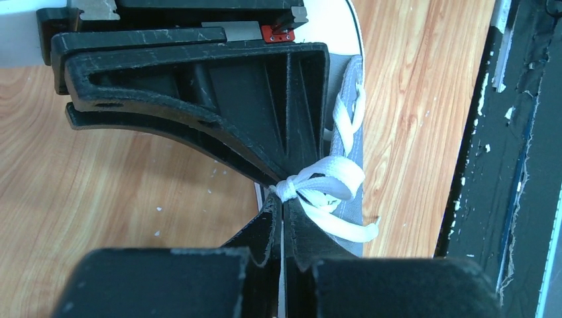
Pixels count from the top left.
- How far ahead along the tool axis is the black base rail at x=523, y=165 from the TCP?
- 95mm
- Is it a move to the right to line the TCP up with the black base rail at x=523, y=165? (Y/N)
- Y
